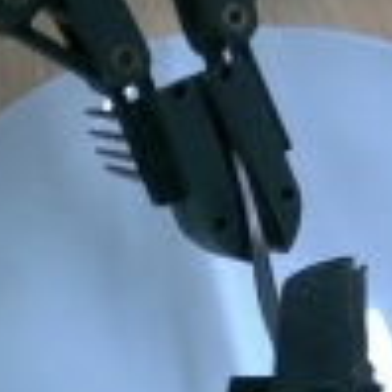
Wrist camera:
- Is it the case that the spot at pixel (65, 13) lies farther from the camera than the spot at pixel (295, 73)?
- No
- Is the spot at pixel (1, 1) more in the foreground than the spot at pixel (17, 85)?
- Yes
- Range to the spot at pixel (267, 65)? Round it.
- About 30 centimeters
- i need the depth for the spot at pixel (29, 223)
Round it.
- About 27 centimeters
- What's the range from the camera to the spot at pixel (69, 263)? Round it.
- About 26 centimeters
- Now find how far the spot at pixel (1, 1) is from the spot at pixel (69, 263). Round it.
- About 11 centimeters
